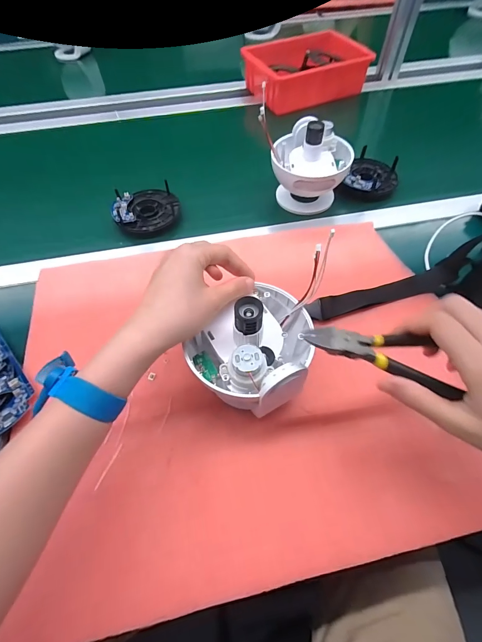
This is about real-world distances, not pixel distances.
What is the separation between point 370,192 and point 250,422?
1.346 feet

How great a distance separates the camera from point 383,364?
225mm

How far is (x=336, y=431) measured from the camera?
1.015ft

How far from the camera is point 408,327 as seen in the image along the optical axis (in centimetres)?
23.8

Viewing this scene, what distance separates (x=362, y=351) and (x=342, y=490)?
14.3 cm

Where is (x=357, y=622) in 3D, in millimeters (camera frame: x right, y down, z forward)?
(150, 391, 407)

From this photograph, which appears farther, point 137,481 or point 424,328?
point 137,481

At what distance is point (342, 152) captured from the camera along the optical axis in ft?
1.55

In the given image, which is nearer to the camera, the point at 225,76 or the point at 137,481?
the point at 137,481

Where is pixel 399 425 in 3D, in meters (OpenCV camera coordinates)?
(0.155, 0.103, 0.308)

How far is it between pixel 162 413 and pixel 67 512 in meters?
0.11

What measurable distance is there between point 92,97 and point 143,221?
0.76 m

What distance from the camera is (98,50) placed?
89.3 centimetres

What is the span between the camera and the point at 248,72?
706mm

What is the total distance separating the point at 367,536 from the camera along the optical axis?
0.26 meters

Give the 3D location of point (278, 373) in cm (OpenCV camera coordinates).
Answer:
(2.9, 4.0, 24.3)

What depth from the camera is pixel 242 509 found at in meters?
0.28

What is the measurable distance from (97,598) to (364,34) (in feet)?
5.76

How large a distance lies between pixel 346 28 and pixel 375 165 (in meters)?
1.21

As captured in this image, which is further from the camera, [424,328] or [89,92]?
[89,92]

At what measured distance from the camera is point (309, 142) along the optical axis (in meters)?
0.44

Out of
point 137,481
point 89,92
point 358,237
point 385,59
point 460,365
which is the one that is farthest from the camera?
point 89,92

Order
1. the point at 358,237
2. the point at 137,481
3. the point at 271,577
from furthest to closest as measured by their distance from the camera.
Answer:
the point at 358,237, the point at 137,481, the point at 271,577
